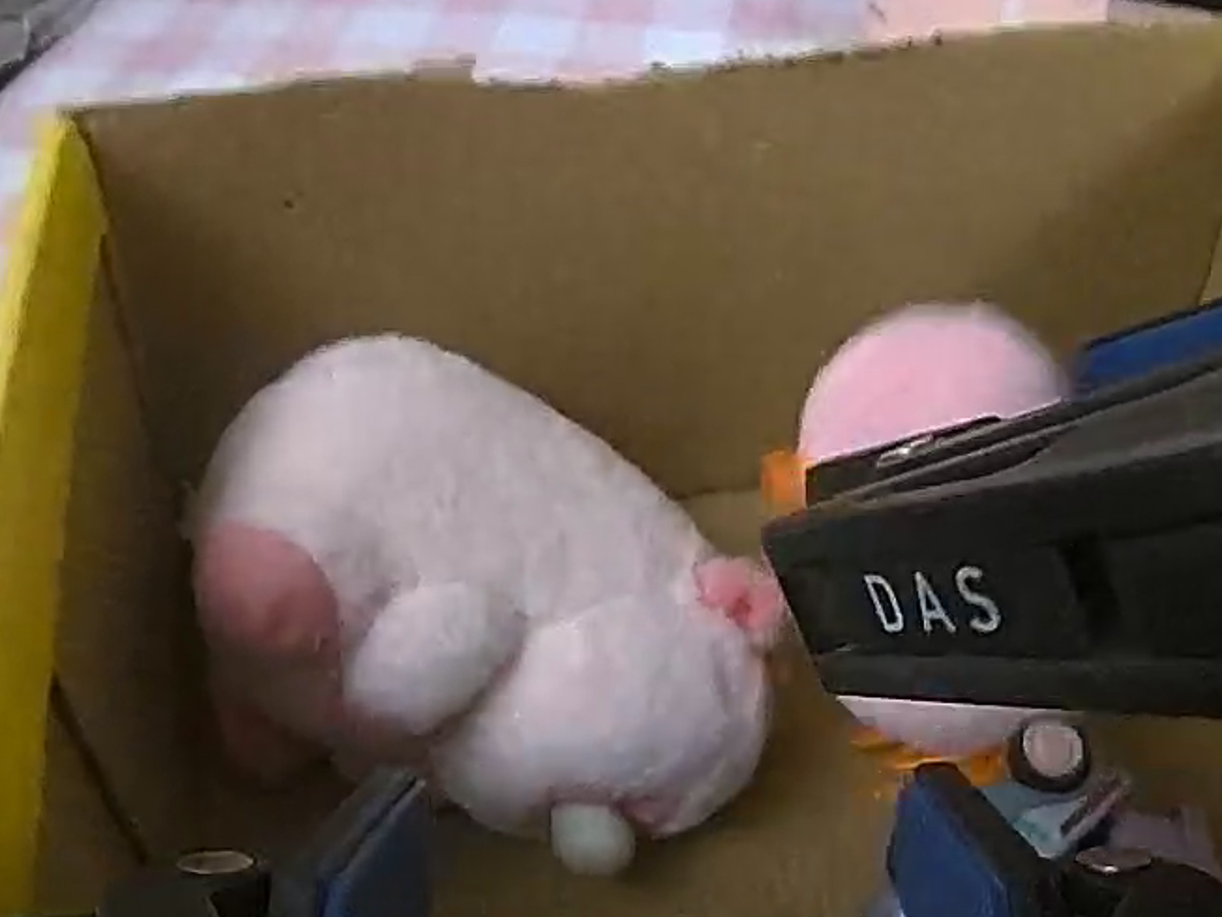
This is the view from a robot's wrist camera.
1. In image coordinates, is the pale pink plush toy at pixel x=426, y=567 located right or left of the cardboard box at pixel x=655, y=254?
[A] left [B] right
[A] left
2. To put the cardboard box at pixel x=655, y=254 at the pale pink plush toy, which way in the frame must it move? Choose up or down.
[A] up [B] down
[B] down
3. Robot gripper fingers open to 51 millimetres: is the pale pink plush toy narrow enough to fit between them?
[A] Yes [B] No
[B] No
